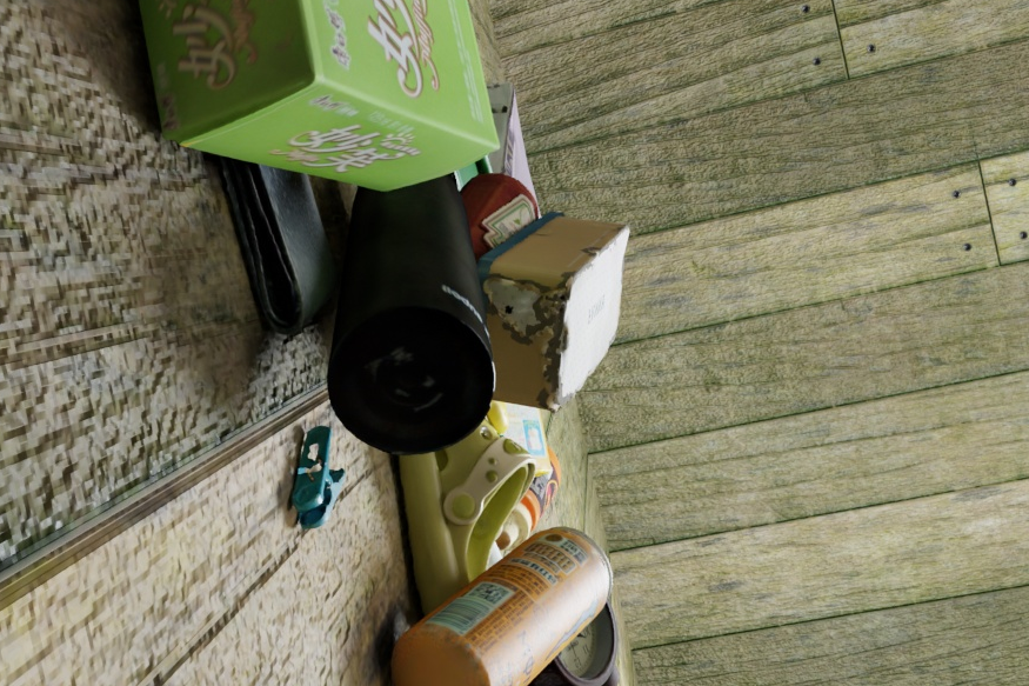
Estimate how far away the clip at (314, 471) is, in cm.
46.0
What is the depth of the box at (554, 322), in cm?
66.1
